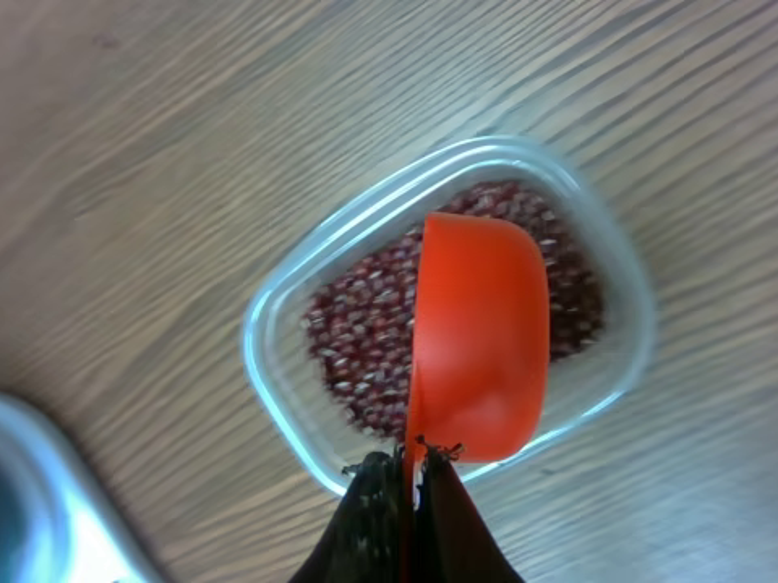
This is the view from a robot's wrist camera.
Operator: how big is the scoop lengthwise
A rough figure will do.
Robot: 5 cm
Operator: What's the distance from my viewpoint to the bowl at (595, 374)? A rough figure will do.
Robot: 25 cm
